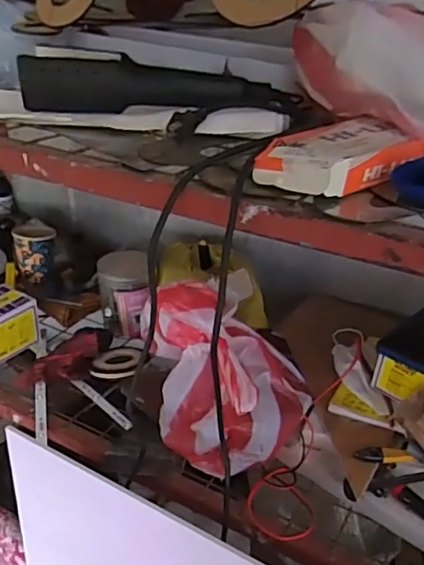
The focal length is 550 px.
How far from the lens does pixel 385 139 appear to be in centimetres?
48.9

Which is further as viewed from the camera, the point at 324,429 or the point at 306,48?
the point at 324,429

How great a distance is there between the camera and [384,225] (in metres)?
0.406

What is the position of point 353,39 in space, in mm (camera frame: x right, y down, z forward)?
(120, -202, 507)

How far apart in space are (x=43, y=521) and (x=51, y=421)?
157mm

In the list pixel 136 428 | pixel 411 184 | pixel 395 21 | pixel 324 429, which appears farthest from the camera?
pixel 136 428

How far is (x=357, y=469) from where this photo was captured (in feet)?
2.023

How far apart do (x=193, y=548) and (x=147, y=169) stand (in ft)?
1.179

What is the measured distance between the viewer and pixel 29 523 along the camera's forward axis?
2.151 ft

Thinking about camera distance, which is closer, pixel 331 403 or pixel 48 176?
pixel 48 176

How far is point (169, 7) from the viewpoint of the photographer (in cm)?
92.8

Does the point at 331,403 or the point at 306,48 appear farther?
the point at 331,403

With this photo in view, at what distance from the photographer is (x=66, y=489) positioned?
0.593 meters

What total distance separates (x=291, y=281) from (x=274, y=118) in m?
0.442

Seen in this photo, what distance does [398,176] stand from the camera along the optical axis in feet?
1.445

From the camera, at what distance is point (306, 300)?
99.5 centimetres

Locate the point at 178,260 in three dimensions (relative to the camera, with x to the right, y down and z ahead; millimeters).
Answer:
(-56, -32, 925)

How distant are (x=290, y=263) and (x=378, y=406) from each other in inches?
14.07

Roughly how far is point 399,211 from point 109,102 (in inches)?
14.36

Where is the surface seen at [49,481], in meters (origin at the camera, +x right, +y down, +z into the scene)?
(-0.187, 0.228, 0.603)

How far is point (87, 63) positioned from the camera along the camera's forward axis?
0.628 meters

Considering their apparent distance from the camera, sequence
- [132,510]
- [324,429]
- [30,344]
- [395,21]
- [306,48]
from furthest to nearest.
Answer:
1. [30,344]
2. [324,429]
3. [306,48]
4. [132,510]
5. [395,21]

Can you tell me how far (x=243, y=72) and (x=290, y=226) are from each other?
12.71 inches
